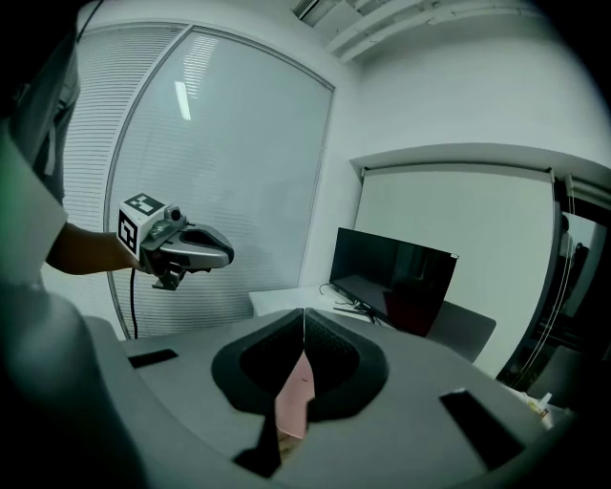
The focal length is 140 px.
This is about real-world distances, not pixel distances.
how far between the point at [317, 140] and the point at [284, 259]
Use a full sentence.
The estimated distance from the point at [284, 259] to the point at [317, 140] is 32.2 inches.
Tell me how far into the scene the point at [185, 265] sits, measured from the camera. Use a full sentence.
From where the picture was taken, the point at [185, 265] is about 6.5 inches away.
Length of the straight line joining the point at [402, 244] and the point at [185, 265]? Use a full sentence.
The real-world distance between the point at [402, 244] and the point at [185, 265] is approximately 27.0 inches.
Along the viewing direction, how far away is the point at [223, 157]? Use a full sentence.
In camera coordinates, the point at [223, 157] has a depth of 23.5 inches.
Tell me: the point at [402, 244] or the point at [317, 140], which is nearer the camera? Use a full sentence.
In the depth comparison of the point at [402, 244] and the point at [317, 140], the closer one is the point at [402, 244].
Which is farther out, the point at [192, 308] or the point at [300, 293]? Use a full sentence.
Checking the point at [192, 308] against the point at [300, 293], the farther from the camera turns out to be the point at [300, 293].
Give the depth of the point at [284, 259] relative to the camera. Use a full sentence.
From the viewpoint of this photo, the point at [284, 259] is 35.7 inches away.
